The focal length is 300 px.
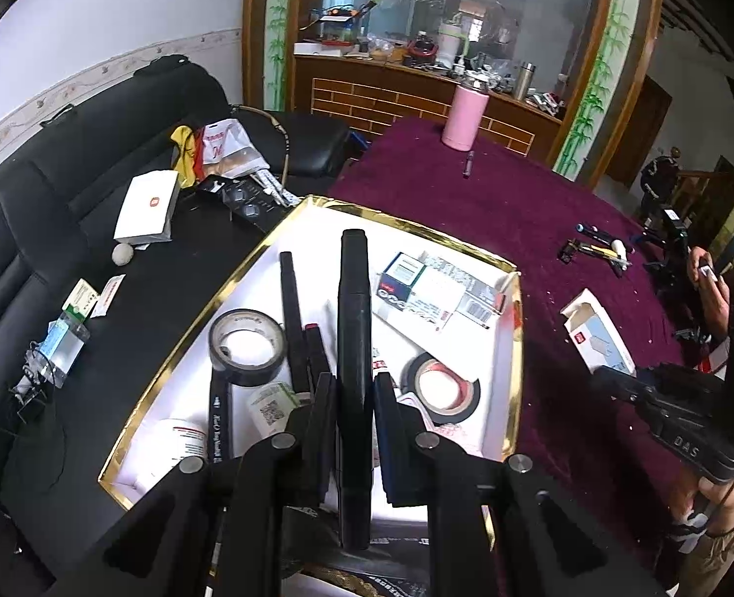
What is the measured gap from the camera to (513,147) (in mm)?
1083

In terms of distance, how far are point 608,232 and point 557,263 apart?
0.31 meters

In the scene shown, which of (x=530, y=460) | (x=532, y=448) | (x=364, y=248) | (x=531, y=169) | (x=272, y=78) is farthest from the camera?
(x=272, y=78)

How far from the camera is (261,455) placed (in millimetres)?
71

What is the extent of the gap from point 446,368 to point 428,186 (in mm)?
315

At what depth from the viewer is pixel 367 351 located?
12.3 centimetres

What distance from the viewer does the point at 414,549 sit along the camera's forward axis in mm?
127

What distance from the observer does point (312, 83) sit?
110.0 centimetres

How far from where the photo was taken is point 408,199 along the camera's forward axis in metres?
0.41

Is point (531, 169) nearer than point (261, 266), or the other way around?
point (261, 266)

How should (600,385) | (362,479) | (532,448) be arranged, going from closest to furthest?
(362,479)
(600,385)
(532,448)

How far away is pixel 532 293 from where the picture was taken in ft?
1.09

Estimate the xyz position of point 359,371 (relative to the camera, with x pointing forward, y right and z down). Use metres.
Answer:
(0.119, -0.003, 0.029)

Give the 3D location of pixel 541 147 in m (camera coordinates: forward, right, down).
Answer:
(1.048, 0.771, -0.662)

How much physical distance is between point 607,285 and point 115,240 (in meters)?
1.17

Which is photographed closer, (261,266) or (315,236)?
(261,266)

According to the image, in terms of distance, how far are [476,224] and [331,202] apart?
21.7cm

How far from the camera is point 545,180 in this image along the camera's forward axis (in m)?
0.59

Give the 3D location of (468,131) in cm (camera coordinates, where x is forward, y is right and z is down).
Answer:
(54.6, 21.6, -35.1)

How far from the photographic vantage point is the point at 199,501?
5.2 centimetres

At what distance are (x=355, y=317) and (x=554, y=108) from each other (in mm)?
1396

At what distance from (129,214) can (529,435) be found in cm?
101.0

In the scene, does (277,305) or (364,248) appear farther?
(277,305)
